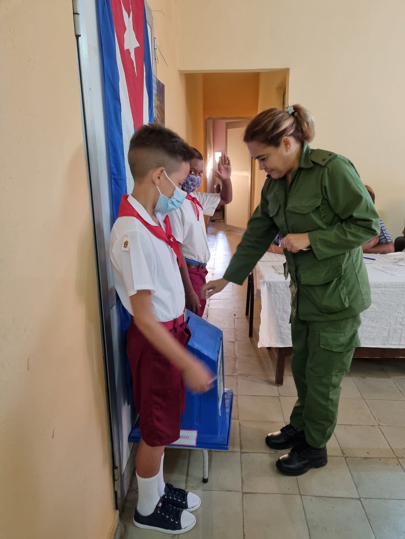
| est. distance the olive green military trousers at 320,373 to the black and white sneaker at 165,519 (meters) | 0.86 |
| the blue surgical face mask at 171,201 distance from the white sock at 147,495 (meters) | 1.15 |
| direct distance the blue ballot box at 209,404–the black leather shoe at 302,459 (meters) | 0.53 |
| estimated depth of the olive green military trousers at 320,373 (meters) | 2.02 |
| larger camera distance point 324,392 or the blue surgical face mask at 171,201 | point 324,392 |
